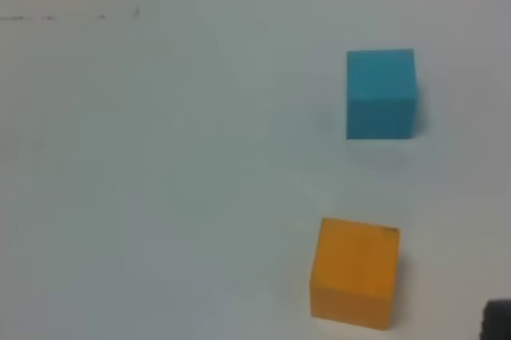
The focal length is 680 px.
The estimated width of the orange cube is four centimetres.
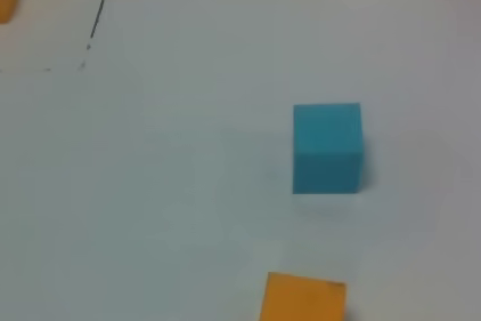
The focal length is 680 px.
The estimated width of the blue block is four centimetres.
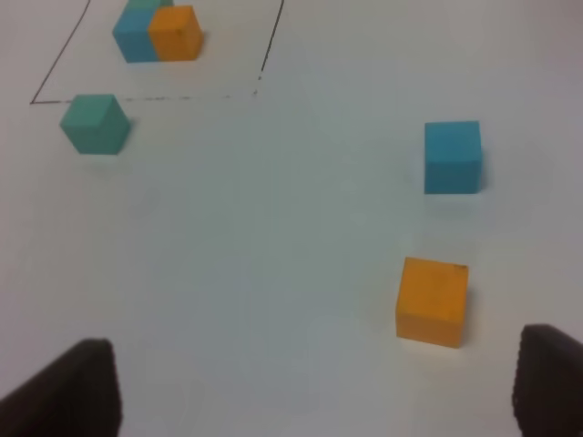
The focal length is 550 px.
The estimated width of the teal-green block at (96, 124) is seven centimetres.
